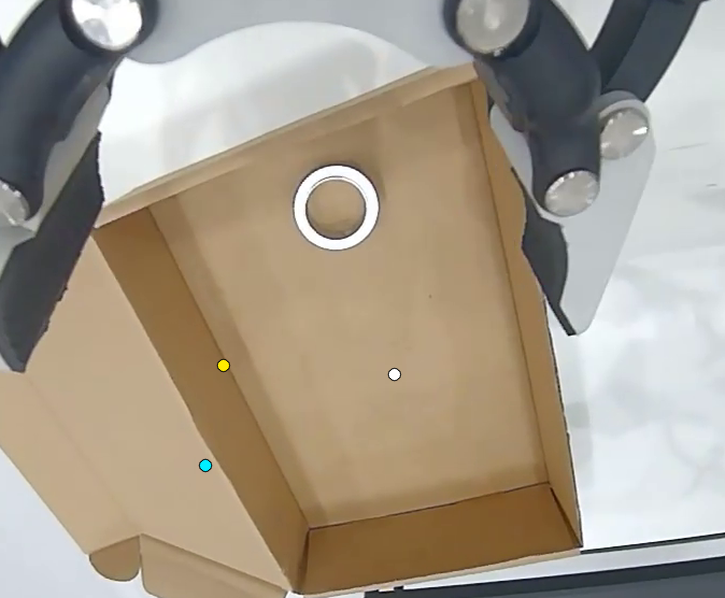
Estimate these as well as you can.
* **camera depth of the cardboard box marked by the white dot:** 382 mm
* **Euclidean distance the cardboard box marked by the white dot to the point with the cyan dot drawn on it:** 147 mm
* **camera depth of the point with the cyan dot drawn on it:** 333 mm
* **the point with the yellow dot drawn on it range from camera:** 365 mm
